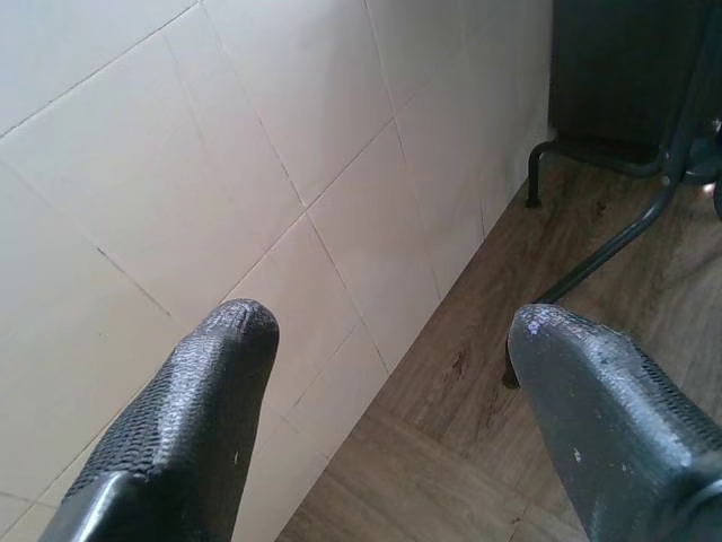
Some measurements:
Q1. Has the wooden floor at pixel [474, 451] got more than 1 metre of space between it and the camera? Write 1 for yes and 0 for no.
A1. 0

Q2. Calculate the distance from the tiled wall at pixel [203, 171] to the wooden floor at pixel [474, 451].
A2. 0.599 metres

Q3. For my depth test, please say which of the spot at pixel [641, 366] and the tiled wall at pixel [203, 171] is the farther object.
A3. the tiled wall at pixel [203, 171]

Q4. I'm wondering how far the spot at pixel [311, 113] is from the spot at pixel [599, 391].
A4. 0.482 metres

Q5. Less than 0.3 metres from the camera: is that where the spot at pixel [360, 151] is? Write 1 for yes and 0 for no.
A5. 0

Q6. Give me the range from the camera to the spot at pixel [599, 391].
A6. 0.068 metres

